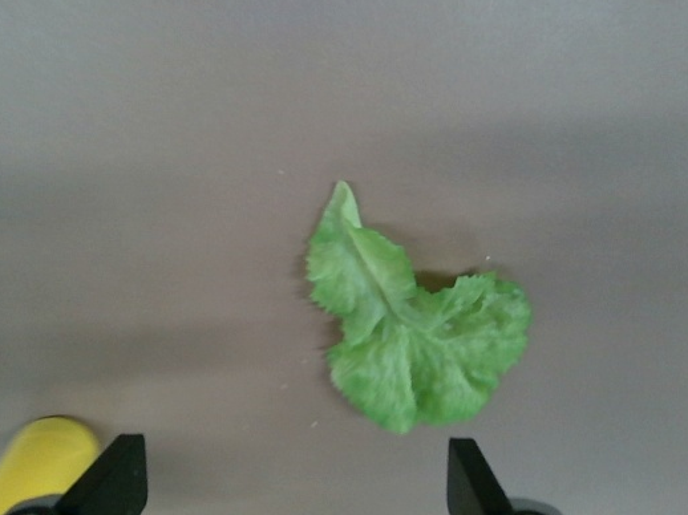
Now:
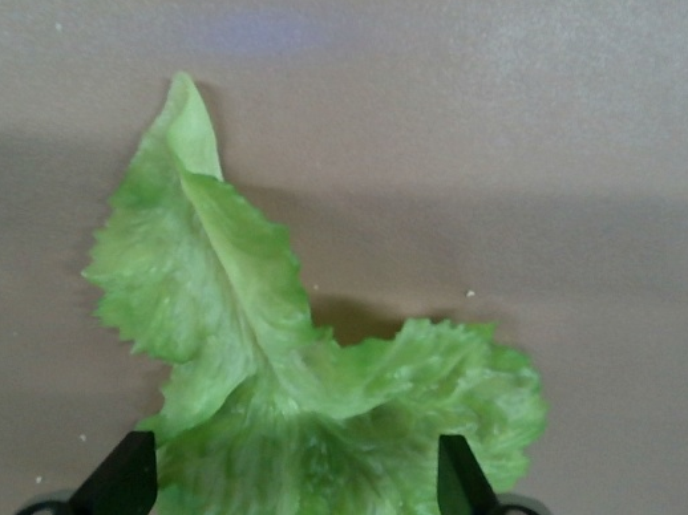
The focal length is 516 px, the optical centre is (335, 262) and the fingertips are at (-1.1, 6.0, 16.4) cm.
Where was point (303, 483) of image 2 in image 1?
[414, 367]
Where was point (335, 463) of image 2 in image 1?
[428, 355]
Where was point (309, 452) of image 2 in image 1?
[415, 351]
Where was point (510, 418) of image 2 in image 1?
[512, 316]
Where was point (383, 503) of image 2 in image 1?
[456, 370]
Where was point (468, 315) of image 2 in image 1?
[485, 268]
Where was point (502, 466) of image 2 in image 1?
[513, 342]
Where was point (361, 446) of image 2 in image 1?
[441, 342]
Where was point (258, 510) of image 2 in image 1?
[395, 381]
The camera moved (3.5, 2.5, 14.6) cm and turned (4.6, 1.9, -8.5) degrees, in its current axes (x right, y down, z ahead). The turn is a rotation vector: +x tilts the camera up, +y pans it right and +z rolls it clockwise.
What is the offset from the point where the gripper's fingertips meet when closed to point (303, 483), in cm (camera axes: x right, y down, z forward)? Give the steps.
In image 1: (414, 367)
Lens distortion: small
With the camera's turn undone = (414, 367) rotated by (-4.6, -1.9, 8.5) degrees = (378, 420)
Disparity in x = 378 − 303 = 75 px
Pixels from centre = 378 − 335 = 43 px
Depth = (focal length × move right − pixels from centre × move ahead) ÷ disparity = (516 × 3.5 − 43 × 14.6) ÷ 75 = (1806 − 627.8) ÷ 75 = 1178.2 ÷ 75 = 15.7 cm
Right of the camera = (x − centre x) × depth ÷ focal length = (303 − 335) × 15.7 ÷ 516 = -1.0 cm
Down from the camera = (y − centre y) × depth ÷ focal length = (483 − 262) × 15.7 ÷ 516 = 6.7 cm
From the fingertips = (right, down, depth) − fingertips = (-1.0, 6.7, 15.7) − (-1.1, 6.0, 16.4) = (0.1, 0.7, -0.7) cm
Would closing now pinch that exact spot? yes
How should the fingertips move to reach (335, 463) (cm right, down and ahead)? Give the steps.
In image 1: (428, 355)
Lens distortion: small
With the camera's turn undone = (428, 355) rotated by (-4.6, -1.9, 8.5) degrees = (394, 410)
Disparity in x = 394 − 335 = 59 px
Pixels from centre = 394 − 335 = 59 px
Depth = (focal length × move right − pixels from centre × move ahead) ÷ disparity = (516 × 3.5 − 59 × 14.6) ÷ 59 = (1806 − 861.4) ÷ 59 = 944.6 ÷ 59 = 16.0 cm
Right of the camera = (x − centre x) × depth ÷ focal length = (335 − 335) × 16.0 ÷ 516 = 0.0 cm
Down from the camera = (y − centre y) × depth ÷ focal length = (463 − 262) × 16.0 ÷ 516 = 6.2 cm
From the fingertips = (right, down, depth) − fingertips = (0.0, 6.2, 16.0) − (-1.1, 6.0, 16.4) = (1.1, 0.2, -0.4) cm
Would closing now pinch that exact spot? yes
